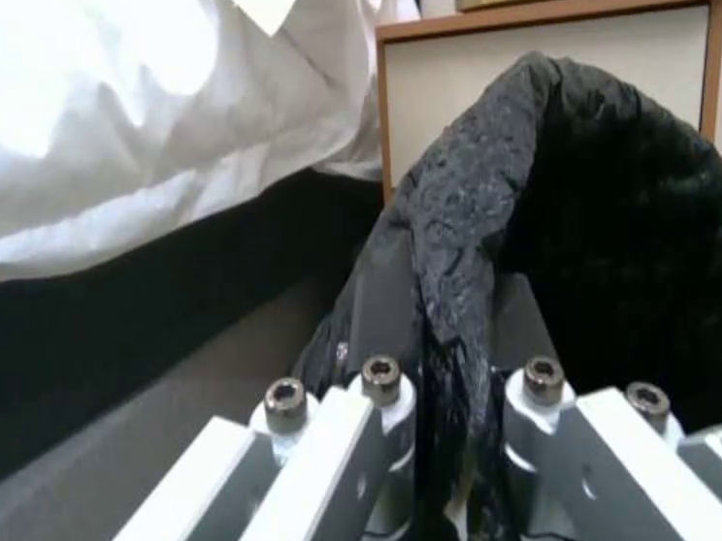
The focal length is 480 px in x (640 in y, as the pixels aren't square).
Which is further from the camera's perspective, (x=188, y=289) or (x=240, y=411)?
(x=240, y=411)

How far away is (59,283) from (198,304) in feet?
0.49

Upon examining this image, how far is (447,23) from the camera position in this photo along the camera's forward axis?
55.4cm

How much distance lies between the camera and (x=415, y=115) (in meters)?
0.62

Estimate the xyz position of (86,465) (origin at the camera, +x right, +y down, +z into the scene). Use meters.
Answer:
(-0.244, 0.131, 0.442)

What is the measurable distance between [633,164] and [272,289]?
0.51 metres

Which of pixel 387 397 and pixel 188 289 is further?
pixel 188 289

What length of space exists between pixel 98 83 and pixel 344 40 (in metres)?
0.23

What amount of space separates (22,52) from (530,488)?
1.212 feet

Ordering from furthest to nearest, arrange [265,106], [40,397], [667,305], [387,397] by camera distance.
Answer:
[265,106] → [40,397] → [667,305] → [387,397]

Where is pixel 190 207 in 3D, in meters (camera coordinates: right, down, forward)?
(-0.154, -0.043, 0.442)

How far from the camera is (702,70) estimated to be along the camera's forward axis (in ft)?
1.41

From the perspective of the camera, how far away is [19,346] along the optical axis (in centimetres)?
38.1

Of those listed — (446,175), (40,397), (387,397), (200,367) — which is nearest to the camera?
(387,397)

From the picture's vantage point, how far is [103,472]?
45.7 cm

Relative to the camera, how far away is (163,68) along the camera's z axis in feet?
1.29

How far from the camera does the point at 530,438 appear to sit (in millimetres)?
87

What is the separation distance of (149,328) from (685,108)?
55.3 centimetres

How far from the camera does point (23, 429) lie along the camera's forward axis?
39.6 centimetres

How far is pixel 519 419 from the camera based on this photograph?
0.09 meters

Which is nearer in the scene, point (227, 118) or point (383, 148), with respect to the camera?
point (227, 118)

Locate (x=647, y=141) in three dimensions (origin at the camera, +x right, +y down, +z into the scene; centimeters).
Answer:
(10.6, -3.6, 16.7)

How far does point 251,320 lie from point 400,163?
10.05 inches
